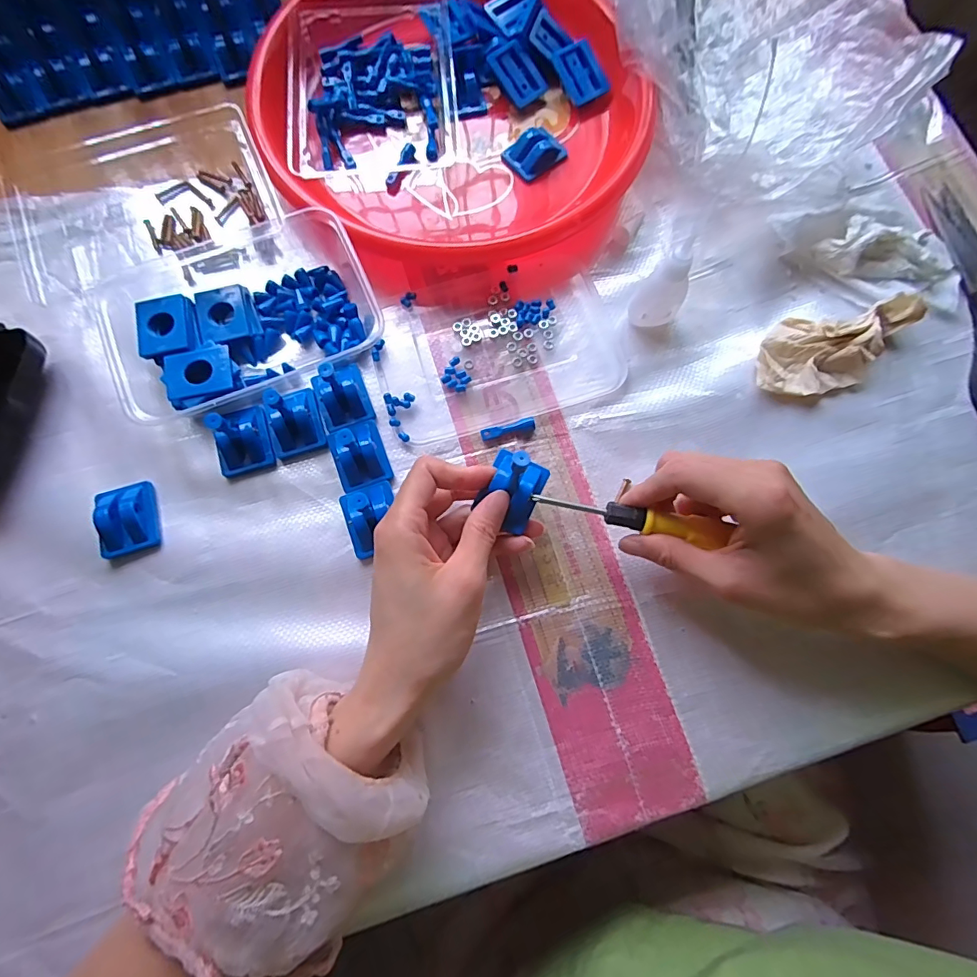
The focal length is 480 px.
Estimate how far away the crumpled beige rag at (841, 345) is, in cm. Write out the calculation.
Edges: (757, 353), (923, 317)
Actual size ~ 11.6 cm
Size in pixels = sqrt((923 - 757)**2 + (353 - 317)**2) = 170 px
Distance from the camera = focal length * actual size / size in pixels = 480 * 11.6 / 170 = 32.8 cm
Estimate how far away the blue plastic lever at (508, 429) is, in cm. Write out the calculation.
Edges: (481, 438), (535, 425)
Actual size ~ 3.8 cm
Size in pixels = sqrt((535 - 481)**2 + (438 - 425)**2) = 56 px
Distance from the camera = focal length * actual size / size in pixels = 480 * 3.8 / 56 = 32.6 cm
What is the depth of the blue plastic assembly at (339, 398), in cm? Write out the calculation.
Edges: (329, 364), (350, 424)
Actual size ~ 4.2 cm
Size in pixels = sqrt((350 - 329)**2 + (424 - 364)**2) = 64 px
Distance from the camera = focal length * actual size / size in pixels = 480 * 4.2 / 64 = 31.5 cm
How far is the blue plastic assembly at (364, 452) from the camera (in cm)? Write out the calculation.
Edges: (349, 425), (369, 484)
Actual size ~ 4.1 cm
Size in pixels = sqrt((369 - 349)**2 + (484 - 425)**2) = 62 px
Distance from the camera = focal length * actual size / size in pixels = 480 * 4.1 / 62 = 31.7 cm
